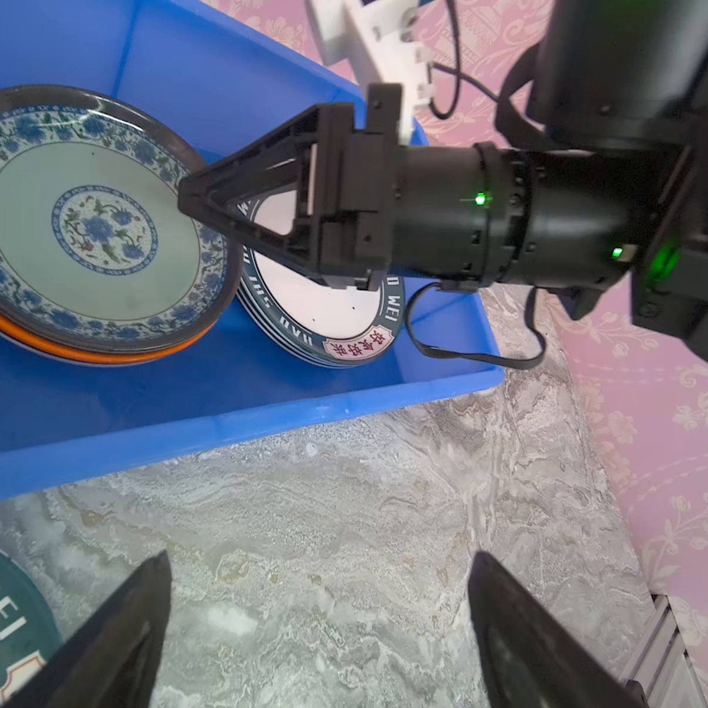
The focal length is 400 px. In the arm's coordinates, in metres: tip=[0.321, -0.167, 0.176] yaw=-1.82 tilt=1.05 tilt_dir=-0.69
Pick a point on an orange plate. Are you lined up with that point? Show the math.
Orange plate: at (97, 358)
Going straight down, the gripper lands at: (131, 561)
Gap right in the image ~ -0.042 m
Gap up in the image ~ 0.084 m
Image right, in the arm's axes = (cos(yaw), sin(yaw)) = (cos(-1.82), sin(-1.82)) = (-0.247, -0.969)
Image up, in the arm's axes = (-sin(yaw), cos(yaw)) = (0.969, -0.247)
Move = gap right * image right + gap up * image up = -0.042 * (-0.247, -0.969) + 0.084 * (0.969, -0.247) = (0.092, 0.020) m
New position = tip + move = (0.321, -0.167) + (0.092, 0.020) = (0.413, -0.147) m
Length of the move = sqrt(0.092**2 + 0.020**2) = 0.094 m
Lined up (within 0.02 m)? 0.094 >= 0.02, so no
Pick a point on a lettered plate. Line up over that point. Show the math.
Lettered plate: at (328, 307)
Going straight down, the gripper lands at: (131, 561)
Gap right in the image ~ 0.115 m
Gap up in the image ~ 0.175 m
Image right, in the arm's axes = (cos(yaw), sin(yaw)) = (cos(-1.82), sin(-1.82)) = (-0.247, -0.969)
Image up, in the arm's axes = (-sin(yaw), cos(yaw)) = (0.969, -0.247)
Move = gap right * image right + gap up * image up = 0.115 * (-0.247, -0.969) + 0.175 * (0.969, -0.247) = (0.141, -0.155) m
New position = tip + move = (0.321, -0.167) + (0.141, -0.155) = (0.462, -0.322) m
Length of the move = sqrt(0.141**2 + (-0.155)**2) = 0.210 m
Lined up before the move (within 0.02 m)? 0.210 >= 0.02, so no
